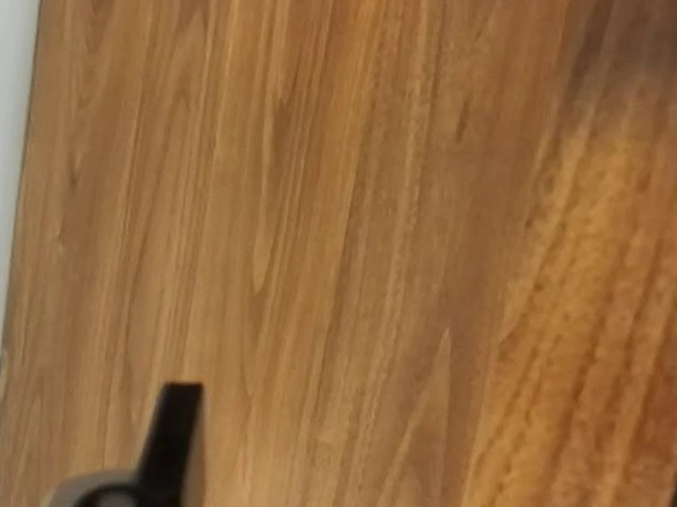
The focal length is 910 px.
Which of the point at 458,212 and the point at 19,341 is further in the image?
the point at 19,341

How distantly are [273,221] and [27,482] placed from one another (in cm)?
38.8

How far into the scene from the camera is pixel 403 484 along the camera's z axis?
1.417ft

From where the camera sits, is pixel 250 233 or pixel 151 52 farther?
pixel 151 52

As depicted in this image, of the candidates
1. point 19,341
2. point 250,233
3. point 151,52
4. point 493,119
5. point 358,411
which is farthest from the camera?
point 19,341

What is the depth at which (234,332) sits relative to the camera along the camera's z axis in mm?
538

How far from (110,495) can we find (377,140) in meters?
0.36

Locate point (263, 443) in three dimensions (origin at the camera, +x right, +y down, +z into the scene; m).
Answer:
(-0.043, 0.109, 0.512)

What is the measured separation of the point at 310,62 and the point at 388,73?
61 millimetres

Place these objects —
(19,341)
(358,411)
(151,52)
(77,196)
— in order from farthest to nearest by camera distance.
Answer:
(19,341)
(77,196)
(151,52)
(358,411)

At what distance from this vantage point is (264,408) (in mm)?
513

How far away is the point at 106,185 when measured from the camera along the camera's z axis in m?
0.66

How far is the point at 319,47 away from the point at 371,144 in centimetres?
6.9

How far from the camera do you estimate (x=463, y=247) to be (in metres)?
0.41

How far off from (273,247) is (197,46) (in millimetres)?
154

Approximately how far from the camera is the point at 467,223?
411mm

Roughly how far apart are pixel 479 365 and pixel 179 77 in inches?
11.88

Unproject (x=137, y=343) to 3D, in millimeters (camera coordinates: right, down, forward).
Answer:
(-140, 63, 621)

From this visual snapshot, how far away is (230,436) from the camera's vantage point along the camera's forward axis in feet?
1.76

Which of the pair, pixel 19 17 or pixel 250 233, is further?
pixel 19 17

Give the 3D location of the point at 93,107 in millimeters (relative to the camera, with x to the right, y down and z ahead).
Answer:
(-185, -110, 679)

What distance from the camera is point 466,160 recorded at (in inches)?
16.32

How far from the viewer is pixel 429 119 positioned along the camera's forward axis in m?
0.43
